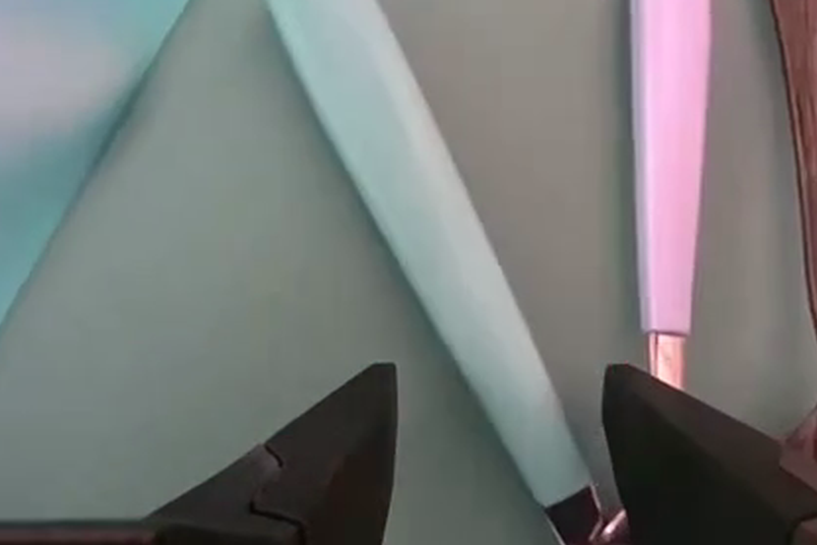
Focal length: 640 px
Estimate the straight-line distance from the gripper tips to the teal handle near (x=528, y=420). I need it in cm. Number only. 0.7
